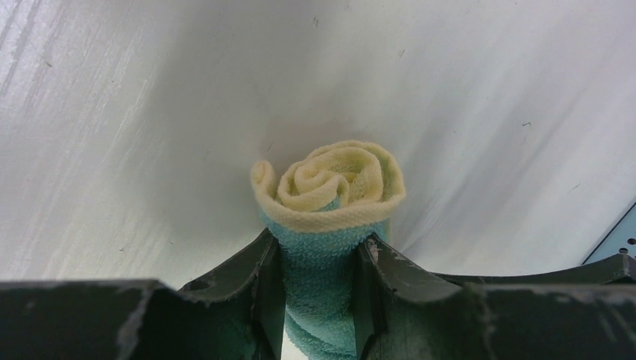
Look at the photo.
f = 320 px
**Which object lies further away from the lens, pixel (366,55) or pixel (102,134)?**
pixel (366,55)

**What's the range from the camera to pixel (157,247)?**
12.7 cm

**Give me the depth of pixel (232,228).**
13.9 cm

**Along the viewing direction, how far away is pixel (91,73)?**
9.2 cm

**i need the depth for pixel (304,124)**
13.2 cm

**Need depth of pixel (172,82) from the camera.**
10.3 cm

